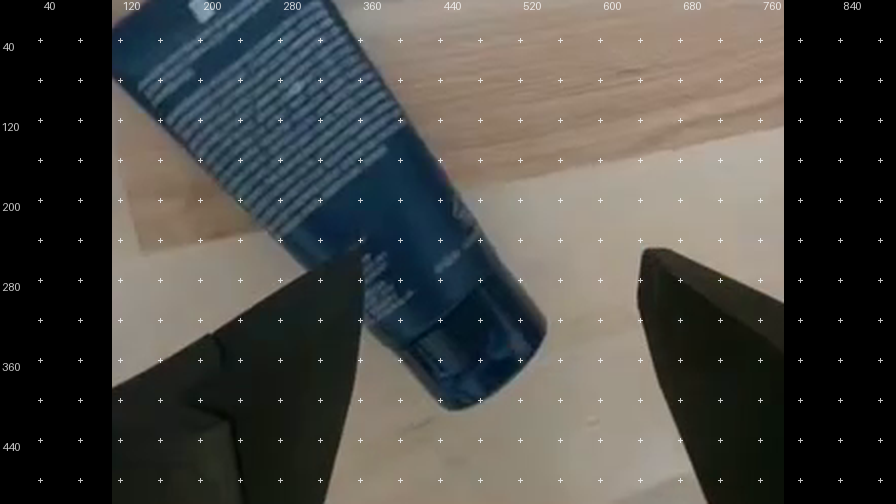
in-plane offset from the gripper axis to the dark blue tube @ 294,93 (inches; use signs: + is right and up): -1.5, 1.0
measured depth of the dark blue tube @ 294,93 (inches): 4.7
